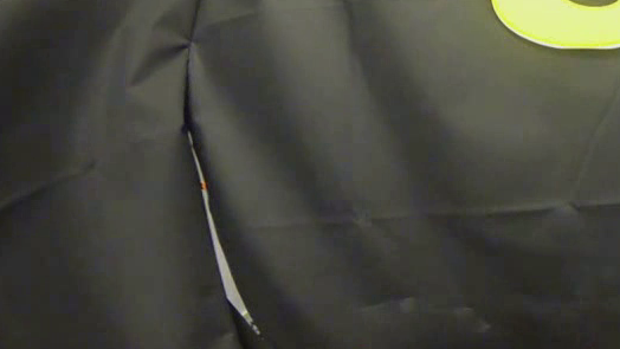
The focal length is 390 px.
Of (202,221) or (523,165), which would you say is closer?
(523,165)

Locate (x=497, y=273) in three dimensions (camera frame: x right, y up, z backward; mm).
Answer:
(296, -188, -556)

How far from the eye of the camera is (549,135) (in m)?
0.491

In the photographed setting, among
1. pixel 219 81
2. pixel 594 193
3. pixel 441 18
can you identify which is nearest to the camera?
pixel 594 193

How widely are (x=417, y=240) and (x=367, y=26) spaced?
403 mm

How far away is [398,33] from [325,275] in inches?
18.22

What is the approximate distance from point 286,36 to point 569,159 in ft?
1.647

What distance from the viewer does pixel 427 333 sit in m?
0.600

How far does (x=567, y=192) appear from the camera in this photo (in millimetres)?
487

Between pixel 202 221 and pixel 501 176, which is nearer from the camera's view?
pixel 501 176

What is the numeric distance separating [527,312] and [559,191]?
0.249 m

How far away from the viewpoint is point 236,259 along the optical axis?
0.678 meters

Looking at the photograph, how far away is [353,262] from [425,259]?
0.401 ft

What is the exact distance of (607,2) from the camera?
0.412m

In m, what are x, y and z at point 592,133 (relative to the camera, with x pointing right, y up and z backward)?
(0.405, 0.081, -0.458)

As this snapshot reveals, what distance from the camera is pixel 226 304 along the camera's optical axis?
653mm

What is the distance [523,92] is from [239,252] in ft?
1.820

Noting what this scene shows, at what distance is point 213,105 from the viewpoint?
0.636 metres

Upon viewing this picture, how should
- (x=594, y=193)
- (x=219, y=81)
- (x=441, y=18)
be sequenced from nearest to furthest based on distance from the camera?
(x=594, y=193) → (x=441, y=18) → (x=219, y=81)

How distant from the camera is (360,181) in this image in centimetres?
61.3

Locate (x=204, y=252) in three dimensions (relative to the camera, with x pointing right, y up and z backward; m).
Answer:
(-0.192, -0.140, -0.643)

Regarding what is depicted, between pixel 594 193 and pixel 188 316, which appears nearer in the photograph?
pixel 594 193

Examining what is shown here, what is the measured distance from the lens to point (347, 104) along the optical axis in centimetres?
60.0
